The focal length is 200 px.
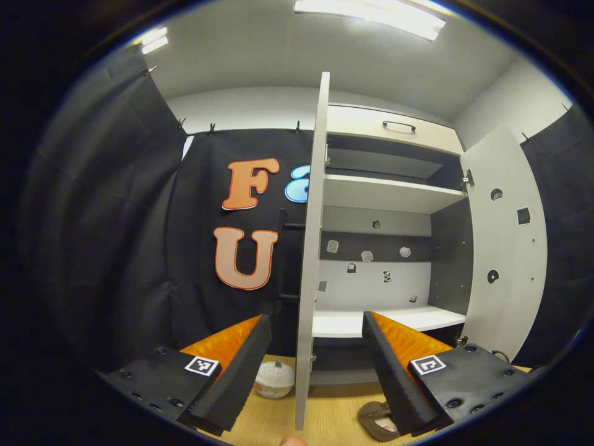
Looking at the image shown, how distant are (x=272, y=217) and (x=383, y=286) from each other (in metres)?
0.58

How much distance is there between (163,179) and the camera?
82.1 cm

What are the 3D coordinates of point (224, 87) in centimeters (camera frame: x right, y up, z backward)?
(-107.6, 214.2, -201.5)

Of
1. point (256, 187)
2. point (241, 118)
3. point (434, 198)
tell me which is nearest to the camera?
point (434, 198)

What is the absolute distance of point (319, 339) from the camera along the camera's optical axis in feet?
2.16

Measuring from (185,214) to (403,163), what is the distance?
3.341ft

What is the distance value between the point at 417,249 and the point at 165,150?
135.8 centimetres

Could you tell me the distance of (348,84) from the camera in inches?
72.29

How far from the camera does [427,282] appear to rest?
67.1 centimetres

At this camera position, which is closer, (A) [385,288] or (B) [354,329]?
(B) [354,329]

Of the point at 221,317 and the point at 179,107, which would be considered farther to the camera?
the point at 179,107

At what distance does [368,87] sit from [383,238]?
231.7cm

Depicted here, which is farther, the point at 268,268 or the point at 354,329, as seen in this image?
the point at 268,268

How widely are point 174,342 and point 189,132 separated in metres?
1.50

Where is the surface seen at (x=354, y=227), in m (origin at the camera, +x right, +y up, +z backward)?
(0.233, -0.018, -0.772)

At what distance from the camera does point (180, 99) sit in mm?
1992

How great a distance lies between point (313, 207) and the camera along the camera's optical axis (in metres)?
0.21

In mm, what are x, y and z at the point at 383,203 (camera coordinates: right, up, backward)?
(320, 84, -683)

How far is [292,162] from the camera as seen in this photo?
97.5 cm

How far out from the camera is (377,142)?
1.849 feet

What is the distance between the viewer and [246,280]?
2.720ft

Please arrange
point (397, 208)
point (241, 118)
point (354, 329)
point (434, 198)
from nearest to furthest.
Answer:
1. point (354, 329)
2. point (434, 198)
3. point (397, 208)
4. point (241, 118)

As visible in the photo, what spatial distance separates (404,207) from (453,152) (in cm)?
32.1
